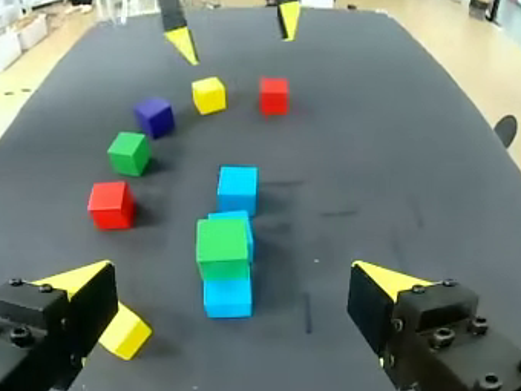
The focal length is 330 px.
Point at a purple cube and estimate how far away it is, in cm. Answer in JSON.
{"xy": [154, 114], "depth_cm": 32.9}
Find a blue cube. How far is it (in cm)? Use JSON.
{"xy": [239, 180], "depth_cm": 26.2}
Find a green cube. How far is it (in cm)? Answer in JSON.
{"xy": [222, 239], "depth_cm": 18.8}
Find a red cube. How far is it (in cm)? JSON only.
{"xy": [109, 203], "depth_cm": 24.5}
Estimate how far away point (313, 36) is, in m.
0.542
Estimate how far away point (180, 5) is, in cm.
26.9
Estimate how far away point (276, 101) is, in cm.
36.2
